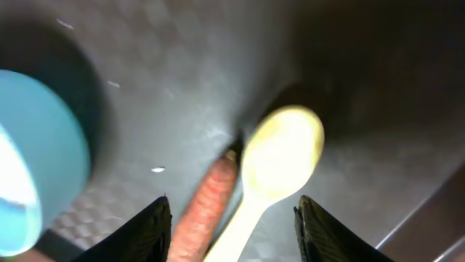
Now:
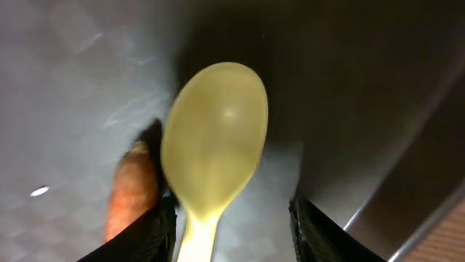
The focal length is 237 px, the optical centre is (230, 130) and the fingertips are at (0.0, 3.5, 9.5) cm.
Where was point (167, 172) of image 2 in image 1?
[243, 173]
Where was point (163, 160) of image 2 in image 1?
[242, 165]
